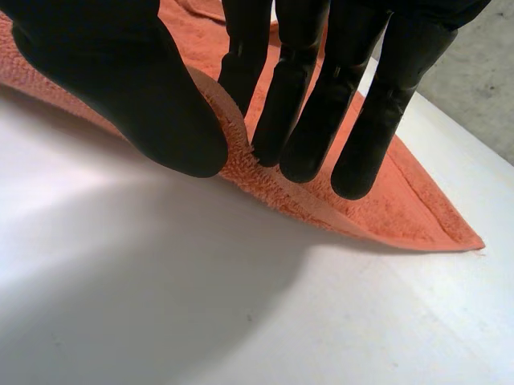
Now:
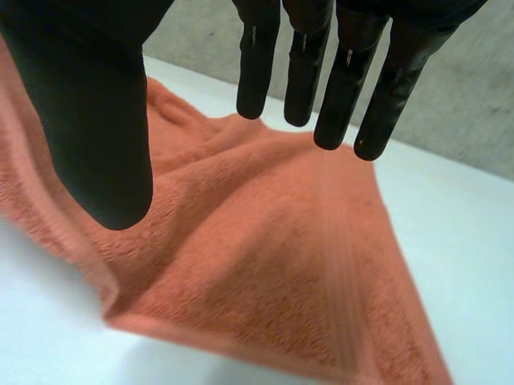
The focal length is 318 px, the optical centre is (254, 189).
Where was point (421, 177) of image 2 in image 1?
[503, 192]
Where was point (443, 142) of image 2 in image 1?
out of view
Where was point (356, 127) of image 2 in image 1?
[447, 117]
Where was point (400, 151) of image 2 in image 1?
[488, 157]
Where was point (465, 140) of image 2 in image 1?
out of view
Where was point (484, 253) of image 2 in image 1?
out of view
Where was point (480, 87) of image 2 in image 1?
out of view
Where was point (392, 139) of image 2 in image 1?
[482, 142]
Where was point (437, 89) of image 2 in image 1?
out of view
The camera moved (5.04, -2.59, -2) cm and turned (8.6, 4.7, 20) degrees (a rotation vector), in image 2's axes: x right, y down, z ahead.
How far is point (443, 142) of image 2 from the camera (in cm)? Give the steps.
Match in image 1: out of view, so can't triangulate
Estimated depth: about 61.4 cm
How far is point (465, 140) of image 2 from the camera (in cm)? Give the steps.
Match in image 1: out of view, so can't triangulate
Estimated depth: about 59.6 cm
